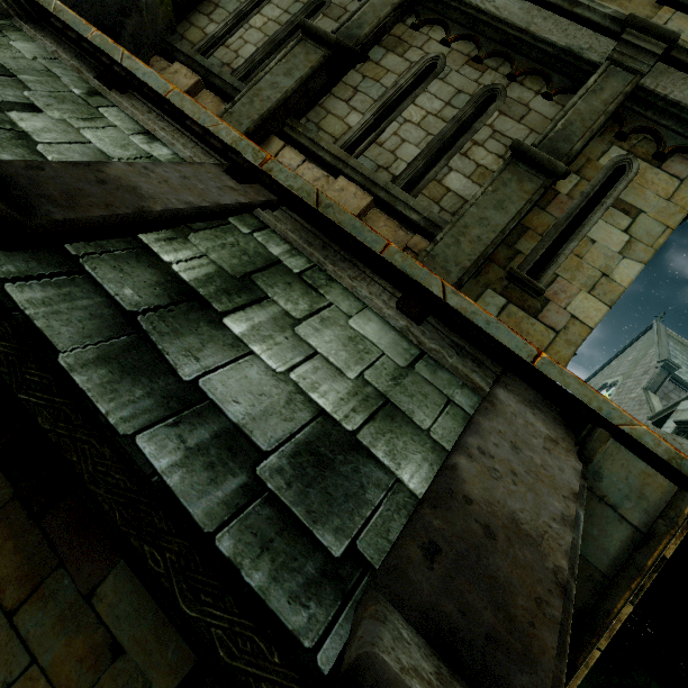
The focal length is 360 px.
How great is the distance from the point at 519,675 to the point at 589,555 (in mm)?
1155

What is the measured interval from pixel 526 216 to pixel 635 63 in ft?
7.70

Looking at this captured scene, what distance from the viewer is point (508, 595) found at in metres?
1.36

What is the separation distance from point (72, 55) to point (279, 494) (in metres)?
5.13

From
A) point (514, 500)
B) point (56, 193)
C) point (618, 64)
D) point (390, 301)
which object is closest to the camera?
point (514, 500)

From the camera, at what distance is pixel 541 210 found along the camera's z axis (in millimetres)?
4640

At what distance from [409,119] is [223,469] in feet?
18.1

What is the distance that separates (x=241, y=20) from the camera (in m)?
6.32

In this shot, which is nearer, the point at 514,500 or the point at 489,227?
the point at 514,500

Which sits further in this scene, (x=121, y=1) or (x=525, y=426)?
(x=121, y=1)

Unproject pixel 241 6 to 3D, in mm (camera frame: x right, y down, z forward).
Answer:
(-1764, -5783, 6255)

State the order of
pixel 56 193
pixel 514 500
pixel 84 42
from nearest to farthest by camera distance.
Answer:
1. pixel 514 500
2. pixel 56 193
3. pixel 84 42

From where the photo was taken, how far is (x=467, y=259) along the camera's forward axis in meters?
4.03

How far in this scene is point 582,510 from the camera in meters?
1.83

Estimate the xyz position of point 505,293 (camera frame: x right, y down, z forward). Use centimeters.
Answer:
(199, -62, 442)

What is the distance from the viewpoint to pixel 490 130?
501 cm

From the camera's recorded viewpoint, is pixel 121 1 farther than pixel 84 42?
Yes

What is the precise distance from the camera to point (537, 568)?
4.89ft

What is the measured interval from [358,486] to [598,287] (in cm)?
422

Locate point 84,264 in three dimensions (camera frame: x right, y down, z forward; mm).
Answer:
(-1398, -427, 1962)

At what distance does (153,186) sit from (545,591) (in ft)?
10.4

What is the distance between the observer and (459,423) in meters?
2.10

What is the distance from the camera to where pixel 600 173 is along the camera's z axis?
4.63m
